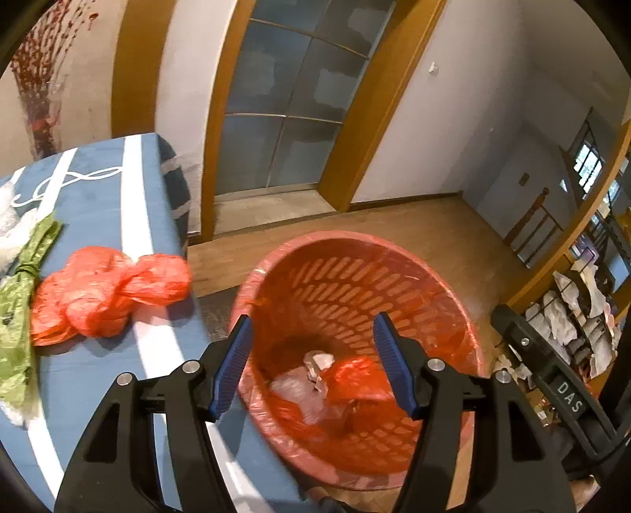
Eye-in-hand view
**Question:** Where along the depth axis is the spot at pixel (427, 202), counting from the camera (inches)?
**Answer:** About 101.8 inches from the camera.

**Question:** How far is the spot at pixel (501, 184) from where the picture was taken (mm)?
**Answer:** 3174 millimetres.

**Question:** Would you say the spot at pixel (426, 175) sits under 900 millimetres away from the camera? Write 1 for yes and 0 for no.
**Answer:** 0

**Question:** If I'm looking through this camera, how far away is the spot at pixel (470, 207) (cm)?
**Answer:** It's roughly 330.9 centimetres from the lens.

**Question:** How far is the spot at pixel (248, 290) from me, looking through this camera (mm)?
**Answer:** The spot at pixel (248, 290) sits about 198 millimetres away.

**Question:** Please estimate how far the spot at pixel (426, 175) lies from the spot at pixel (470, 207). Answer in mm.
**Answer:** Straight line: 1855 millimetres.

